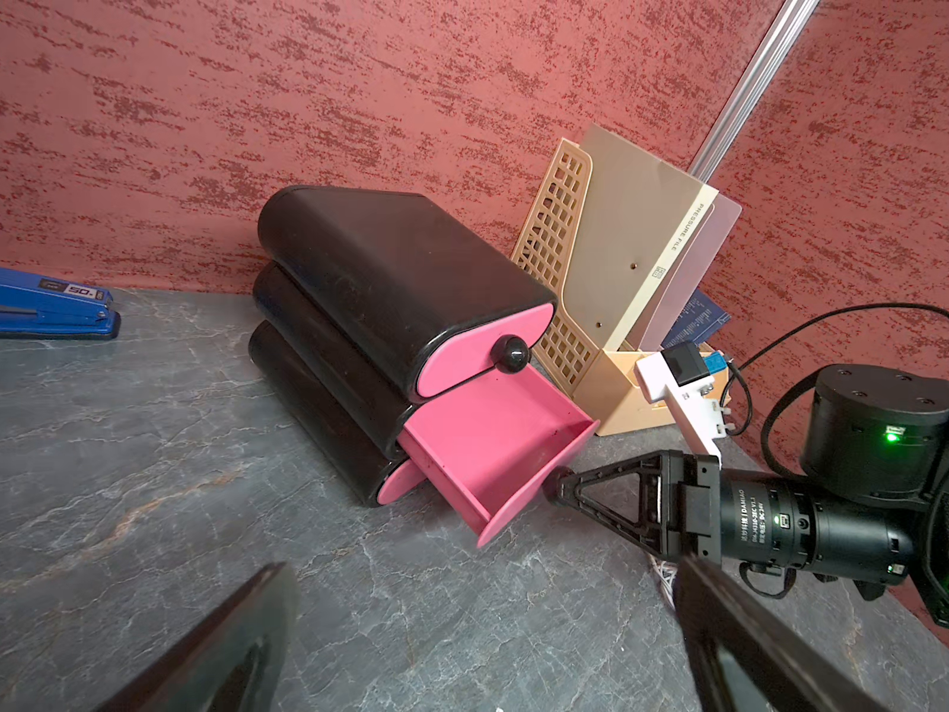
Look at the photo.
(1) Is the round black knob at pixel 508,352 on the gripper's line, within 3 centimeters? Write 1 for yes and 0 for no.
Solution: 0
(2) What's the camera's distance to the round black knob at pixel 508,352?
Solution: 31 centimeters
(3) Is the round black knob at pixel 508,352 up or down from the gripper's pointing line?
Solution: down
